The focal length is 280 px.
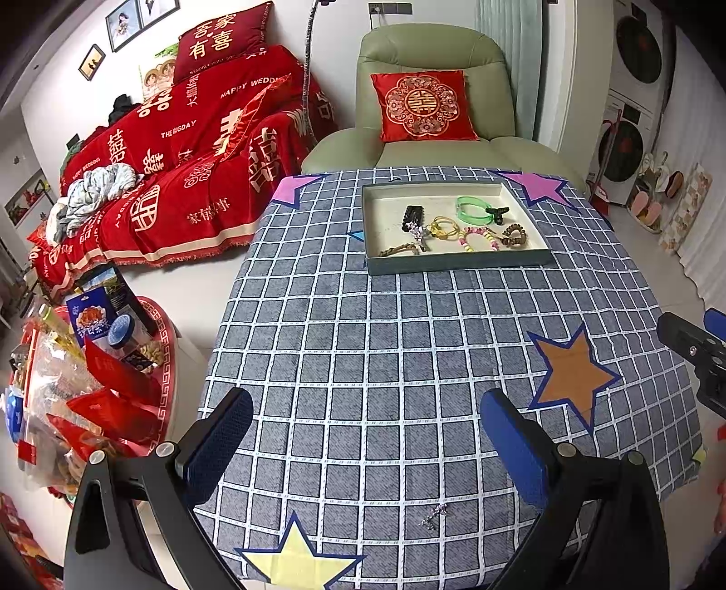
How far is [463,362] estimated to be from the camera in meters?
0.309

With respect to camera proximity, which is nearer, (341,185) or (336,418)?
(336,418)

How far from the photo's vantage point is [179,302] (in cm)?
120.6

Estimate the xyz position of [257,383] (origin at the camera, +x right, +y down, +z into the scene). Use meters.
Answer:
(-0.134, 0.089, 0.317)

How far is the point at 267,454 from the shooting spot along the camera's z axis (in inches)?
10.40

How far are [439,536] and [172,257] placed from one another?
5.346ft

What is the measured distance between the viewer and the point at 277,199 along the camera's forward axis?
0.566 m

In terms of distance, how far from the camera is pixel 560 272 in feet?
1.239

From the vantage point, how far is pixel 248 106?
2.794 feet

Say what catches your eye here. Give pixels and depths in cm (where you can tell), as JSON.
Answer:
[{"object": "green bangle", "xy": [471, 210]}, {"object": "small silvery trinket", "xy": [434, 514], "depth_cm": 21.3}, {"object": "pastel bead bracelet", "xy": [476, 238]}, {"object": "brown bead bracelet", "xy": [514, 233]}, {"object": "black hair clip", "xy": [412, 213], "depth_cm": 47.1}, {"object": "red-draped sofa", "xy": [181, 149], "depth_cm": 125.3}]

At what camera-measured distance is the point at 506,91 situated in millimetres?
935

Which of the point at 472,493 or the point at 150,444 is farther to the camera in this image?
the point at 150,444

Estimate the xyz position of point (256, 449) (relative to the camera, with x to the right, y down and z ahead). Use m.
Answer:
(-0.123, 0.155, 0.268)

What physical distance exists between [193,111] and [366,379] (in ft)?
6.079

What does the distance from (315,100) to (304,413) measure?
1597 mm

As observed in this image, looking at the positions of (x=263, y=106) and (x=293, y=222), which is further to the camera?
(x=263, y=106)

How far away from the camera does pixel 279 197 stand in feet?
1.884

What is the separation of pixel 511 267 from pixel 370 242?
0.229m
